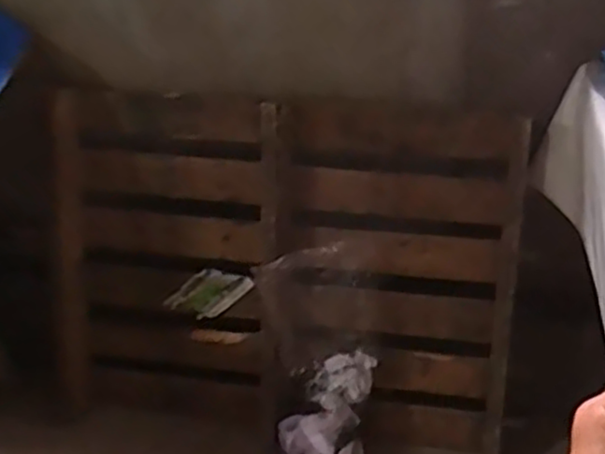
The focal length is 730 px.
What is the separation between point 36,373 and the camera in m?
1.630

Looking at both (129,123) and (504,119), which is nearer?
(504,119)

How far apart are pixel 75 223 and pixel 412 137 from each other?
74.0 centimetres

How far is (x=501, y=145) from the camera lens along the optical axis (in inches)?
55.41

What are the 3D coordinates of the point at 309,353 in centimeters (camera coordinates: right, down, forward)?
(1.8, 25.1, 145.1)

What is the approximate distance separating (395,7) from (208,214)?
55.8cm

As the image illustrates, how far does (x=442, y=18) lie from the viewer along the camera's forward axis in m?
1.391

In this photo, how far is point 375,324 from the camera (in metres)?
1.495

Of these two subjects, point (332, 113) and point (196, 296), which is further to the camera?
point (196, 296)

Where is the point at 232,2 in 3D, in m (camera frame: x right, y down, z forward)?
(-0.125, -0.418, 1.408)

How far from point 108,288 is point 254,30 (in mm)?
634

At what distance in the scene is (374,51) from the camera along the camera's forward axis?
4.815 feet

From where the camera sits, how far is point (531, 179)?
131.9cm

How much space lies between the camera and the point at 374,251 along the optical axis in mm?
1456

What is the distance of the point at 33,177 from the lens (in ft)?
5.207

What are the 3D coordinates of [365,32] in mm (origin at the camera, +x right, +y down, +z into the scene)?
(128, -385, 1462)

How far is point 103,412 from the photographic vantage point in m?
1.598

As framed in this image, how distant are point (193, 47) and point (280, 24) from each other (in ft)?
0.561

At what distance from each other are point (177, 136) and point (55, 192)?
28.2 cm

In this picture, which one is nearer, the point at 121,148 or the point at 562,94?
the point at 562,94

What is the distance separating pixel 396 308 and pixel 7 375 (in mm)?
821
